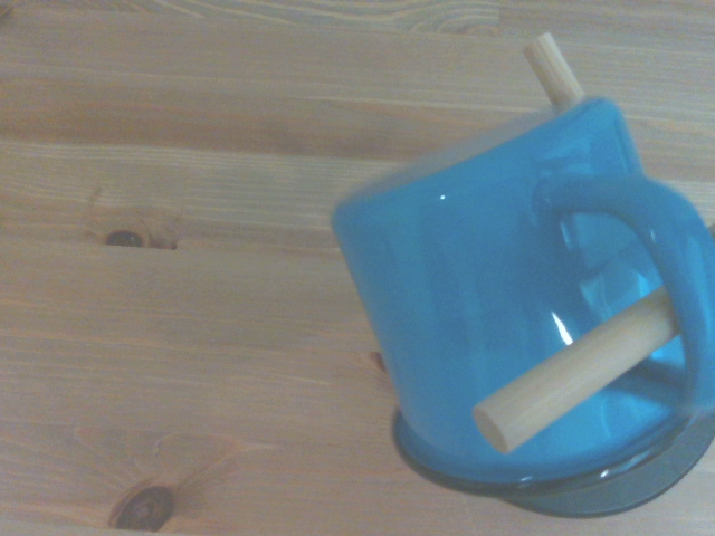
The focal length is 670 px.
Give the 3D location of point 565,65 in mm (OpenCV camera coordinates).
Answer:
(66, -65, 211)

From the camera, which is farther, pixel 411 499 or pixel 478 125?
pixel 478 125

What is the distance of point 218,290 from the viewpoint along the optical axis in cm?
34.9

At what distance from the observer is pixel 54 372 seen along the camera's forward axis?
0.339 m

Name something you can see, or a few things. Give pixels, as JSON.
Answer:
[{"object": "wooden peg", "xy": [581, 375]}, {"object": "loop handle", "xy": [660, 245]}]

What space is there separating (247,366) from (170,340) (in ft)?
0.137

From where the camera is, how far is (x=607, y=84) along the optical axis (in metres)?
0.379

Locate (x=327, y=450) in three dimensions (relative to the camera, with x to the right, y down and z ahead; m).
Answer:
(-0.013, 0.085, 0.329)

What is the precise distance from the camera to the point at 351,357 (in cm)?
34.1

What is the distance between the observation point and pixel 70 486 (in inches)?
12.83

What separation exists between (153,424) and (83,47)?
0.216 m

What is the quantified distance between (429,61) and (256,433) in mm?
224

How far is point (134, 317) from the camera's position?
1.134 feet

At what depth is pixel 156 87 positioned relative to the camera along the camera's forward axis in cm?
37.9

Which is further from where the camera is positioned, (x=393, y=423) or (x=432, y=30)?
(x=432, y=30)

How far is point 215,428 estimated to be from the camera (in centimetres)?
33.2

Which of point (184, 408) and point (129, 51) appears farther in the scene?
point (129, 51)

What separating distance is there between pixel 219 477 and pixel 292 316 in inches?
3.35
